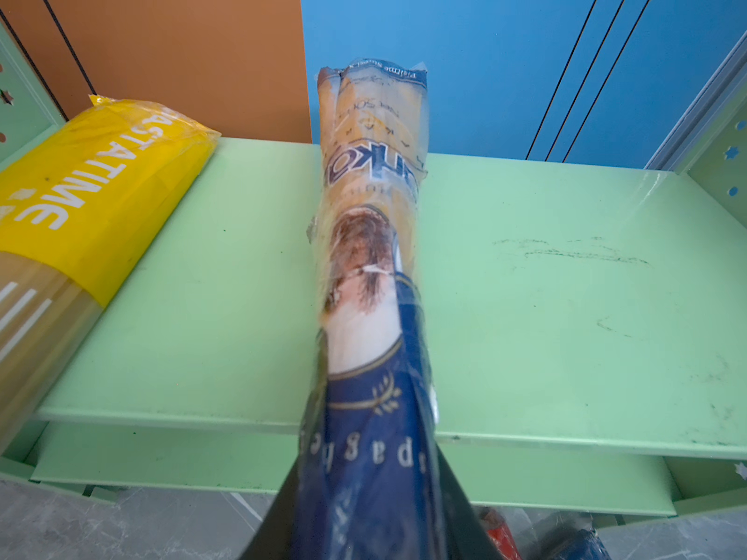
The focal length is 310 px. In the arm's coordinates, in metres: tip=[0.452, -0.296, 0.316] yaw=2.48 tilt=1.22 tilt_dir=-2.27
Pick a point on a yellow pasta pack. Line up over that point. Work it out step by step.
Yellow pasta pack: pixel (77, 206)
Where the gripper would land: (362, 475)
Error right in the image: about -0.130 m
Error up in the image: about 0.092 m
Image right, in the arm's axes = (cos(yaw), sin(yaw)) = (cos(2.48), sin(2.48)) = (-0.789, 0.614)
Image up, in the arm's axes = (-sin(yaw), cos(yaw)) = (-0.614, -0.789)
Move = error right * image right + error up * image up = -0.130 * (-0.789, 0.614) + 0.092 * (-0.614, -0.789) = (0.046, -0.152) m
New position = tip + move = (0.452, -0.296) + (0.046, -0.152) = (0.498, -0.448) m
Distance to move = sqrt(0.046^2 + (-0.152)^2) = 0.159 m
Lined up before the move (within 0.02 m)? 0.159 >= 0.02, so no
